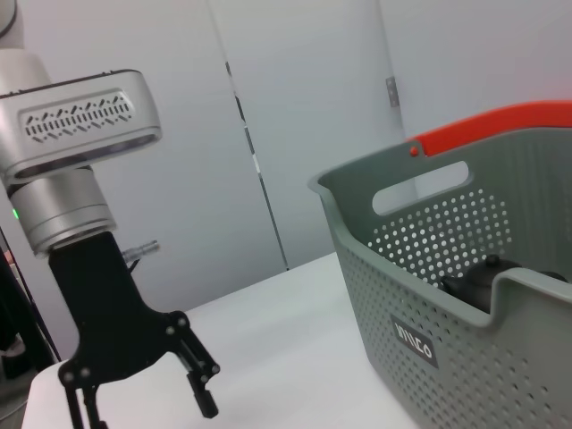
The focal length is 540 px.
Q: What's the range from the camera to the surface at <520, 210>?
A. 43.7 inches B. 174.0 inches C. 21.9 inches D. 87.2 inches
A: C
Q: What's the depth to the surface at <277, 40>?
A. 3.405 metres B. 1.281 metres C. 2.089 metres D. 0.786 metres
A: D
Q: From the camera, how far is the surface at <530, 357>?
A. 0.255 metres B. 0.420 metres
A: A
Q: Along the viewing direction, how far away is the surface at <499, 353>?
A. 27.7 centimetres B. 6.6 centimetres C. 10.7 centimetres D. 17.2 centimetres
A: A
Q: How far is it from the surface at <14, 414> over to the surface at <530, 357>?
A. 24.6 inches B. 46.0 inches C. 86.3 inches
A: C
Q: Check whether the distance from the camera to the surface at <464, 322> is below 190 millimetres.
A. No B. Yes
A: A
